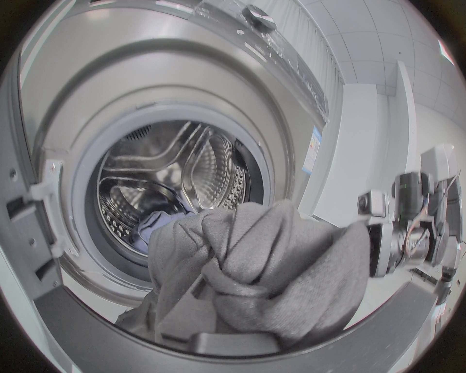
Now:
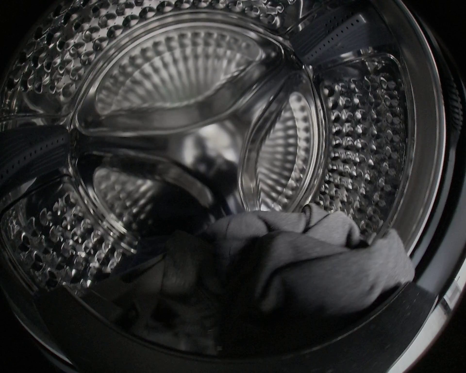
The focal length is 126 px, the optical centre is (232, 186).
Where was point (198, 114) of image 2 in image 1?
[163, 162]
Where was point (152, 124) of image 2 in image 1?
[143, 166]
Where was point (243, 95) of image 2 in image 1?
[181, 149]
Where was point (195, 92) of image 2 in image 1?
[160, 151]
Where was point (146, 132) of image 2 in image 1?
[140, 170]
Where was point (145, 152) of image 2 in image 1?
[141, 178]
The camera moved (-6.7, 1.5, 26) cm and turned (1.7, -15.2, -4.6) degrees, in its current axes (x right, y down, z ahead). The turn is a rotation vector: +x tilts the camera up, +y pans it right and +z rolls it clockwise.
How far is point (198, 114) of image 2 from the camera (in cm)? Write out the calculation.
In image 1: (163, 162)
Lens distortion: too large to triangulate
Depth ≈ 14.8 cm
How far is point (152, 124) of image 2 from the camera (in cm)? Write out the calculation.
In image 1: (143, 166)
Lens distortion: too large to triangulate
Depth ≈ 14.1 cm
